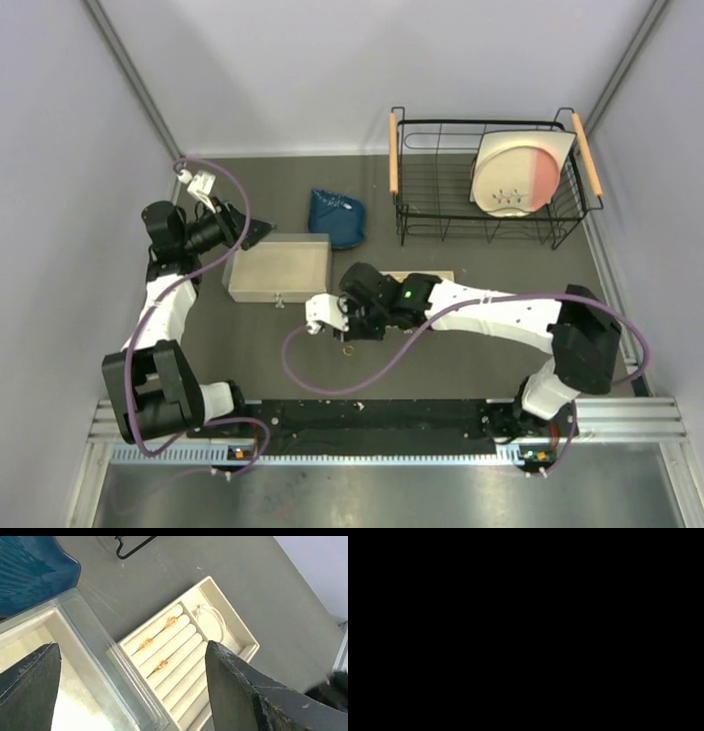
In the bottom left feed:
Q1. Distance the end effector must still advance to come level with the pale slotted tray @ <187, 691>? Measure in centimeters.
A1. Close to 13.4 cm.

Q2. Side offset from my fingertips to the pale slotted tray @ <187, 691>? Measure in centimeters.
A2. Looks like 6.9 cm right.

